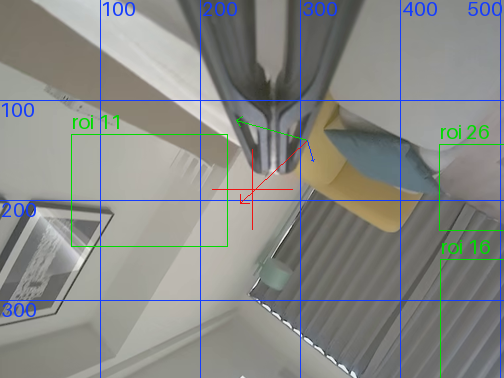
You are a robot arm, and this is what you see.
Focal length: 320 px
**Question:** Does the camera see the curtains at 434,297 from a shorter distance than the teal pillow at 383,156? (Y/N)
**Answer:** N.

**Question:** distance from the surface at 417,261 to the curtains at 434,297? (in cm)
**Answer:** About 36 cm.

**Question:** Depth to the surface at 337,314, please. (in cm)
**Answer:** About 332 cm.

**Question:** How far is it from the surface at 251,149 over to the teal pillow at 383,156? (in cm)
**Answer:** About 146 cm.

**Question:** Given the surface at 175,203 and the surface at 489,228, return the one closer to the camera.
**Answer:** The surface at 175,203.

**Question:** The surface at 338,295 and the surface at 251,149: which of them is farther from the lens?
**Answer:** The surface at 338,295.

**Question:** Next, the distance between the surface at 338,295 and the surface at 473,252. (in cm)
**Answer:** About 137 cm.

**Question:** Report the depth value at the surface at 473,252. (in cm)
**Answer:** About 289 cm.

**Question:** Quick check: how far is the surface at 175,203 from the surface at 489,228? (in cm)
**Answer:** About 285 cm.

